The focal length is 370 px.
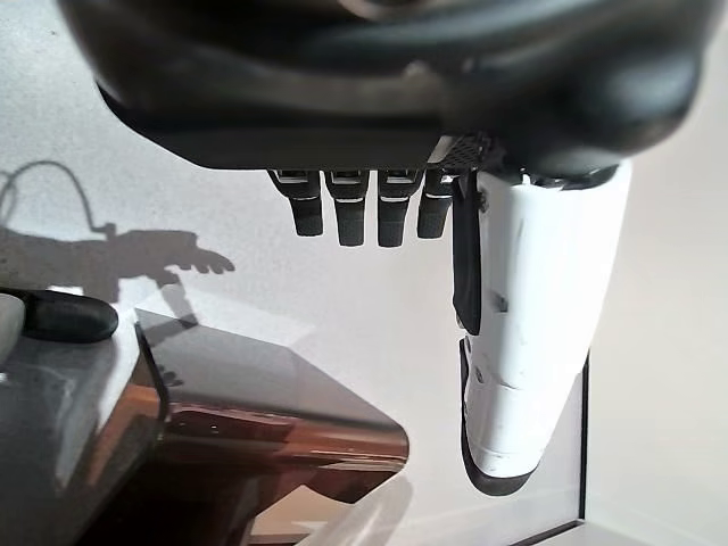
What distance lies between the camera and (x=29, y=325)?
0.451 meters

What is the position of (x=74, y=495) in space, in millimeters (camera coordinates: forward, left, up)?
(502, 408, -312)

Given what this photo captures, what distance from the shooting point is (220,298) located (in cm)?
64.3

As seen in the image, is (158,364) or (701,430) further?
(701,430)

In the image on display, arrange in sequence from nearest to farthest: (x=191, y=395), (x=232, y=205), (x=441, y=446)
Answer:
(x=191, y=395) → (x=232, y=205) → (x=441, y=446)

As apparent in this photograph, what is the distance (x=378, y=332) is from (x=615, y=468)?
1.221m

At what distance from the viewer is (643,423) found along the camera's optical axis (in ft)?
4.439

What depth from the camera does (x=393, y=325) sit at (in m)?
0.902

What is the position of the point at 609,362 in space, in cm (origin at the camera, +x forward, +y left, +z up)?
(150.5, -97.4, -38.7)

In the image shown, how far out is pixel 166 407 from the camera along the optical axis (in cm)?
26.0

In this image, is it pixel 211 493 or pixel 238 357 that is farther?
pixel 238 357

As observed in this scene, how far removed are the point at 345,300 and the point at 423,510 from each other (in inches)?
23.11

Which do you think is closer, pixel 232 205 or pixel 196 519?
pixel 196 519

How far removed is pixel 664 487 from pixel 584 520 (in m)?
0.353

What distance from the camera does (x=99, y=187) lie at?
54.1 cm

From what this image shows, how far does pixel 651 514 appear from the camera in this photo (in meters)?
1.278

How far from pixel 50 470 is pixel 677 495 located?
1.710 m

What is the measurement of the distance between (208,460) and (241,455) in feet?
0.077

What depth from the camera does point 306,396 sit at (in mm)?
394

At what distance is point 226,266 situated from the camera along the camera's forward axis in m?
0.654

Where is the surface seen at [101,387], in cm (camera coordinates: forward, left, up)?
(53.0, 39.0, -17.2)

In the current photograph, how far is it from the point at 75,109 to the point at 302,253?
1.353 ft

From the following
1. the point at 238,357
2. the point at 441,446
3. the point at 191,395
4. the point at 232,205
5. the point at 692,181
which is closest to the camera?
the point at 191,395
